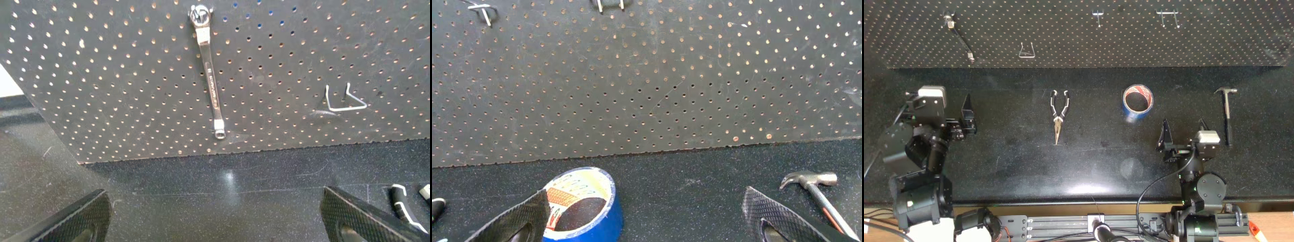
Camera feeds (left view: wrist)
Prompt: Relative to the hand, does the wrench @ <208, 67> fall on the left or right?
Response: For the wrench @ <208, 67>, it's left.

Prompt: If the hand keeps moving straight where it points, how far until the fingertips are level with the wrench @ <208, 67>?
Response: It's 21.4 cm.

